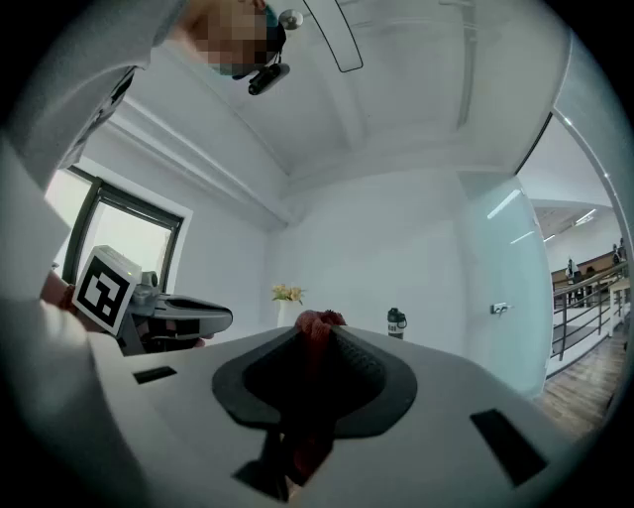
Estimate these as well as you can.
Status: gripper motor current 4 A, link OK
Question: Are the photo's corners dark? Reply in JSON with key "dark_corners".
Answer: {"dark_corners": true}

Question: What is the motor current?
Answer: The gripper motor current is 4 A.

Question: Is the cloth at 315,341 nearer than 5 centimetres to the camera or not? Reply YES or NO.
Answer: NO

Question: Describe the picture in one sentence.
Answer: A wide fisheye view of a white room shows dark red fabric at a black curved shape in front, with a person leaning in at the upper left.

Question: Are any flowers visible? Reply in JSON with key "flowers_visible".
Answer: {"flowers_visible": true}

